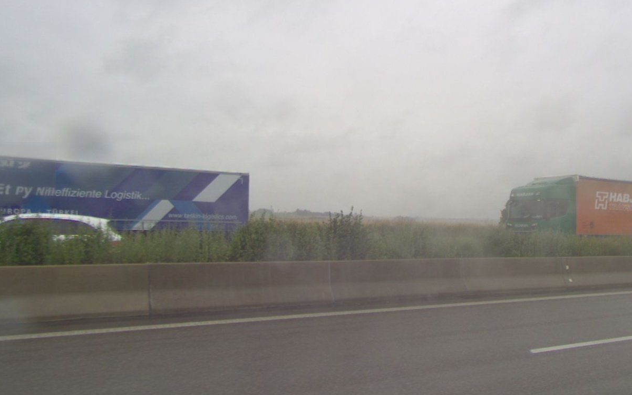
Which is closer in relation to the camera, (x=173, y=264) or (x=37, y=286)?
(x=37, y=286)

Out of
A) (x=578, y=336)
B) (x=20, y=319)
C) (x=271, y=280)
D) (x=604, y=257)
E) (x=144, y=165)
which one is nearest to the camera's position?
(x=578, y=336)

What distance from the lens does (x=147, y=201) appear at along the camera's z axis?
23961 mm

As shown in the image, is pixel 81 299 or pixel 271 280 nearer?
pixel 81 299

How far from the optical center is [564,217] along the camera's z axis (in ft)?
79.5

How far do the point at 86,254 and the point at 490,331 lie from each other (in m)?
6.89

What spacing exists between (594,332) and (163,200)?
20.5 m

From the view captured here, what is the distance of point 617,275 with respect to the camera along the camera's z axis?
14562 millimetres

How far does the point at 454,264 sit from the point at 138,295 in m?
7.03

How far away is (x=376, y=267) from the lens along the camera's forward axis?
36.6 ft

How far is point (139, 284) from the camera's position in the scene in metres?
9.03

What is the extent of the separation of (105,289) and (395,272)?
231 inches

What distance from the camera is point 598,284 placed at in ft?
45.8

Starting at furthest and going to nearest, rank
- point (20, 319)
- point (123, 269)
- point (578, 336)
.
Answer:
point (123, 269), point (20, 319), point (578, 336)

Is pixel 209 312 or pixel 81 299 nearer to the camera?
pixel 81 299

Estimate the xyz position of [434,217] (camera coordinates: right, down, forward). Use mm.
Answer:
(9887, 1655, 42795)

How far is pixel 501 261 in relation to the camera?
12743 mm

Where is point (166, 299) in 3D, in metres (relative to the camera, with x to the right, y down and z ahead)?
(-2.58, 1.71, 9.12)

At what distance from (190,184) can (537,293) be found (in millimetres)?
17426

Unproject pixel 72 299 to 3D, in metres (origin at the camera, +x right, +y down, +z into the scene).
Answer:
(-3.89, 1.58, 8.51)

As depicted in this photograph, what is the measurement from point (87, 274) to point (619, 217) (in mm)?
26033

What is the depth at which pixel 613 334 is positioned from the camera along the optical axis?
708 cm

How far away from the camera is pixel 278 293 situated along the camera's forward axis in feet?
32.8
